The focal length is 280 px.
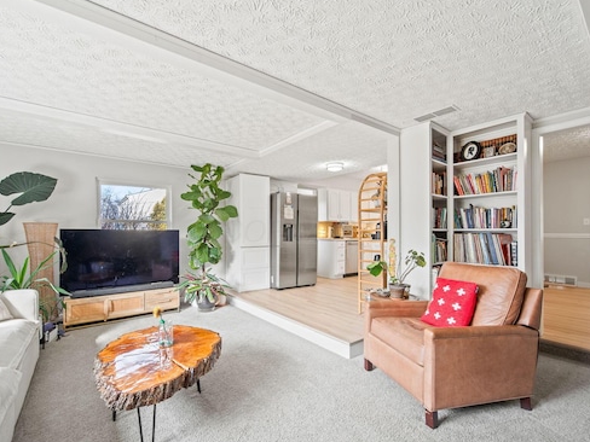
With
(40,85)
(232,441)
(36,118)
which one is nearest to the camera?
(232,441)

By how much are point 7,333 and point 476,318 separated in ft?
11.2

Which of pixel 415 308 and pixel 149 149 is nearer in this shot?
pixel 415 308

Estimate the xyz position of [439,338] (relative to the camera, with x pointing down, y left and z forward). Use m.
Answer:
(0.70, -0.85, 1.71)

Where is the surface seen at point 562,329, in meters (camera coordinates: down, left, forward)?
(1.15, -2.82, 3.14)

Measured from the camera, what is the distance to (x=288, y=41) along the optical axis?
179 centimetres

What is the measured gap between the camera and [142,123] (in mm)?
3083

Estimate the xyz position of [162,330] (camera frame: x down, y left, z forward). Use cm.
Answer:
(78, 95, 193)

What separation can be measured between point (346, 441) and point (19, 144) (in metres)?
4.92

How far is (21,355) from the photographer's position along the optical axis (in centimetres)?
176

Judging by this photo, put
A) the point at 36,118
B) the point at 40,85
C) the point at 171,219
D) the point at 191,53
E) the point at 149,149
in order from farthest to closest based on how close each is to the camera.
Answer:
the point at 171,219 > the point at 149,149 > the point at 36,118 > the point at 40,85 > the point at 191,53

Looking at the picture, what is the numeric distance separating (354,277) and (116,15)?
606 cm

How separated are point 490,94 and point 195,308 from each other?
4385 mm

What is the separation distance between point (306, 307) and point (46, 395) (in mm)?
2823

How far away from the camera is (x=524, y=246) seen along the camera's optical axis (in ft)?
9.46

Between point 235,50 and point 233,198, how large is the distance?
355cm

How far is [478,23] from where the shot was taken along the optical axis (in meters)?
1.68

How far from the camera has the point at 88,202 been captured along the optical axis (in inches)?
158

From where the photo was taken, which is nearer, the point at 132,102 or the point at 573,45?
the point at 573,45

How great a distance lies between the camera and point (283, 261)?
5.29 metres

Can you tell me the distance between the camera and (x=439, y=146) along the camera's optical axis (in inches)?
136

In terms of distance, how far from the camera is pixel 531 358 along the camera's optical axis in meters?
1.92

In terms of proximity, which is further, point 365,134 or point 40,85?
point 365,134
